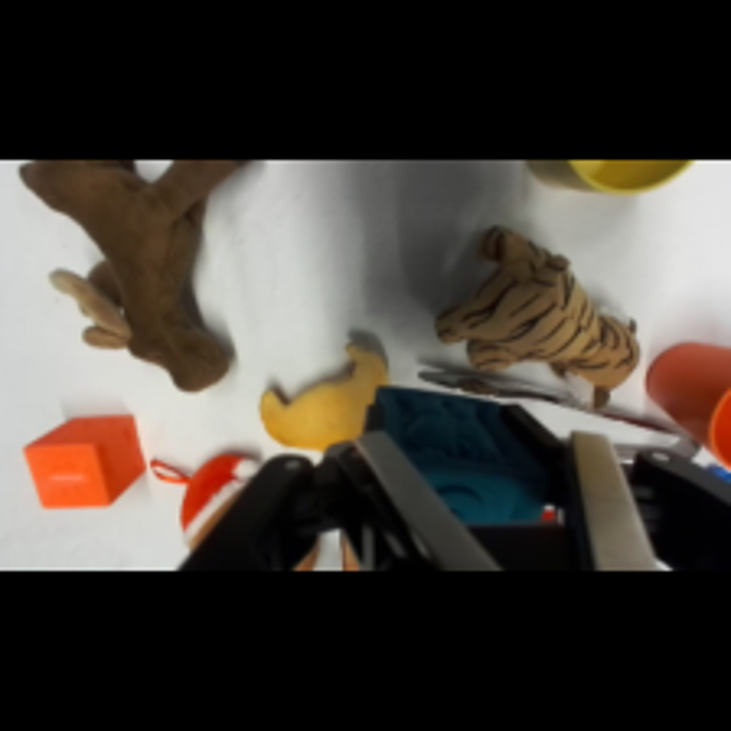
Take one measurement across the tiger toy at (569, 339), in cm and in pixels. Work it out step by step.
True span ≈ 11.8 cm
Opposite edges: (478, 290), (630, 372)
Span in pixels = sqrt((630 - 478)^2 + (372 - 290)^2) = 173 px
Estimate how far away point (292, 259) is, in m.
0.302
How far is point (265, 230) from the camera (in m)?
0.296
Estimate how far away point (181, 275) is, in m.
0.276
